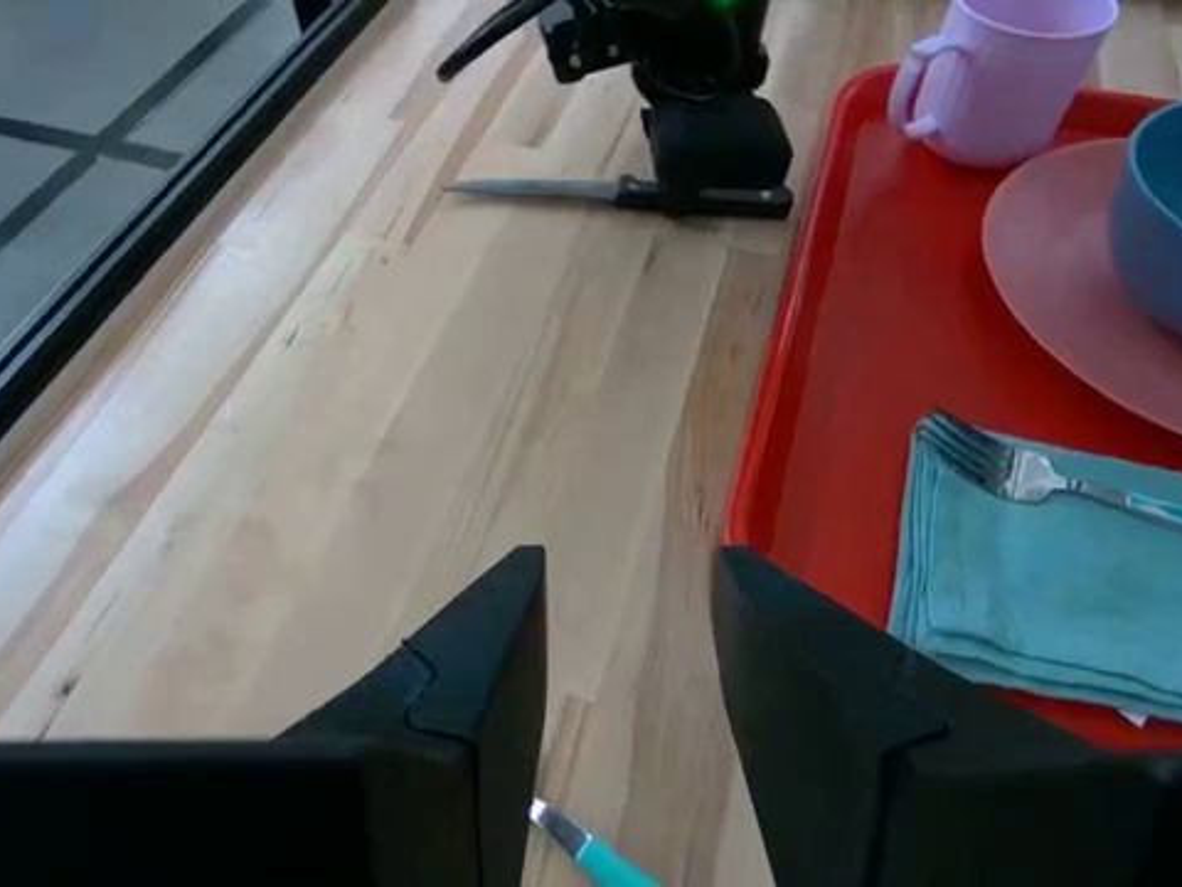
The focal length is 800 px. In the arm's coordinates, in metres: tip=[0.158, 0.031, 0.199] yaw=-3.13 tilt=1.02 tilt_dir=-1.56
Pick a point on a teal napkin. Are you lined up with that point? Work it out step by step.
Teal napkin: at (1067, 602)
Going straight down, the gripper lands at: (597, 885)
Offset right in the picture ≈ 0.194 m
Offset up in the picture ≈ 0.100 m
Picture right, in the arm's axes = (cos(yaw), sin(yaw)) = (cos(-3.13), sin(-3.13)) = (-1.000, -0.012)
Picture up, in the arm's axes = (-sin(yaw), cos(yaw)) = (0.012, -1.000)
Move = offset right · picture right + offset up · picture up = 0.194 · (-1.000, -0.012) + 0.100 · (0.012, -1.000) = (-0.193, -0.102) m
New position = tip + move = (0.158, 0.031) + (-0.193, -0.102) = (-0.035, -0.071) m
Distance to move = √((-0.193)² + (-0.102)²) = 0.218 m
Lined up (within 0.02 m)? 0.218 ≥ 0.02, so no
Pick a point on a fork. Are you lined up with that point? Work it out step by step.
Fork: at (1013, 471)
Going straight down, the gripper lands at: (597, 885)
Offset right in the picture ≈ 0.192 m
Offset up in the picture ≈ 0.164 m
Picture right, in the arm's axes = (cos(yaw), sin(yaw)) = (cos(-3.13), sin(-3.13)) = (-1.000, -0.012)
Picture up, in the arm's axes = (-sin(yaw), cos(yaw)) = (0.012, -1.000)
Move = offset right · picture right + offset up · picture up = 0.192 · (-1.000, -0.012) + 0.164 · (0.012, -1.000) = (-0.190, -0.166) m
New position = tip + move = (0.158, 0.031) + (-0.190, -0.166) = (-0.032, -0.135) m
Distance to move = √((-0.190)² + (-0.166)²) = 0.252 m
Lined up (within 0.02 m)? 0.252 ≥ 0.02, so no
